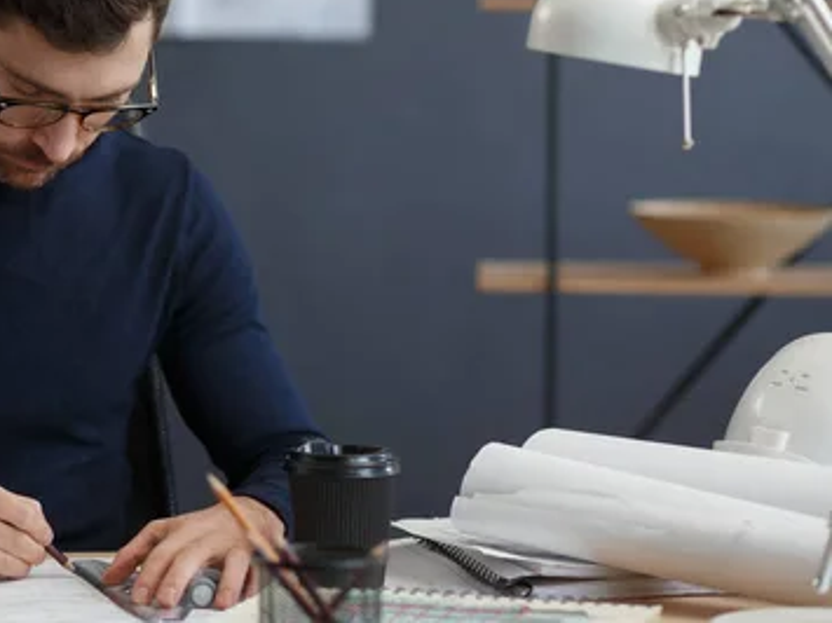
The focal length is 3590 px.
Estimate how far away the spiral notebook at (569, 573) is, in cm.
321.2
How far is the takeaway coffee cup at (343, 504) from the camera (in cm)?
314.4
